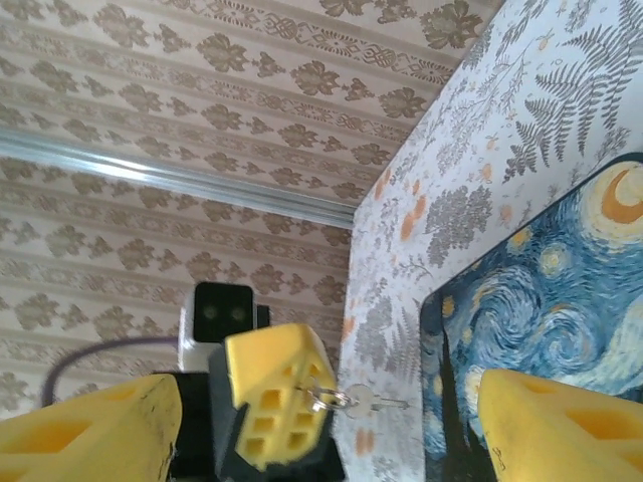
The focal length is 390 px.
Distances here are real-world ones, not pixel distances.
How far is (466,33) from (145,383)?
1.728 feet

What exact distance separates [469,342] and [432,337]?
4.2 cm

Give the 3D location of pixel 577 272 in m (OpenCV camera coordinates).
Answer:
(0.098, 0.012, 0.150)

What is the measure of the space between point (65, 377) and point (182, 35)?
24.00 inches

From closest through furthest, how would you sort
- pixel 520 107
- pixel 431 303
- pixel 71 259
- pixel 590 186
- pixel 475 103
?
pixel 590 186 < pixel 431 303 < pixel 520 107 < pixel 475 103 < pixel 71 259

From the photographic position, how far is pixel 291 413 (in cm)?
17.0

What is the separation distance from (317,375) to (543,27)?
1.109 ft

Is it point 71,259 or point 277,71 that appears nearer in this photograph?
point 277,71

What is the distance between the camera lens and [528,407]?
7.3 centimetres

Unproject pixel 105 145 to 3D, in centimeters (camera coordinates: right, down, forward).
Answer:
(-44.6, -19.5, 79.3)

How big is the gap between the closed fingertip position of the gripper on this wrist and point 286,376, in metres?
0.08

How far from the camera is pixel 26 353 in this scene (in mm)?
692

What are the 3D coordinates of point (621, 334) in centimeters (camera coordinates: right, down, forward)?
(9.8, 3.1, 12.8)

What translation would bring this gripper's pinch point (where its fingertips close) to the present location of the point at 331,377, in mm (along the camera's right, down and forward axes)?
(2, 25, 82)

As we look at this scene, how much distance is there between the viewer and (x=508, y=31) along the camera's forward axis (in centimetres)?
37.4

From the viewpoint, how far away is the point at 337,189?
856mm

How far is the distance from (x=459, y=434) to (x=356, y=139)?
562mm

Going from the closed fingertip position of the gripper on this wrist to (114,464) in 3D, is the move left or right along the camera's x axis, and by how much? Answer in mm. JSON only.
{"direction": "left", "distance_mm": 38}

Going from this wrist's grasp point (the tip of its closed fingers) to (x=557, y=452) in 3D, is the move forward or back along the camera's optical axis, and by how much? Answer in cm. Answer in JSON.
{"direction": "back", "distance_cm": 2.9}

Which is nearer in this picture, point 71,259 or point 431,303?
point 431,303

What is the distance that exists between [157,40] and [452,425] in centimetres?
58.9

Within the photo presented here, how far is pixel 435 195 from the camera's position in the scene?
0.47 m

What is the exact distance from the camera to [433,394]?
236 mm

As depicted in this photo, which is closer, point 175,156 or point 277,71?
point 277,71

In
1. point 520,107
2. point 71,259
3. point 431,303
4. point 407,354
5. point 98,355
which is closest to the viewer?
point 431,303

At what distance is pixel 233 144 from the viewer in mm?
746

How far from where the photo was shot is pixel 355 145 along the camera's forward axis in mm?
706
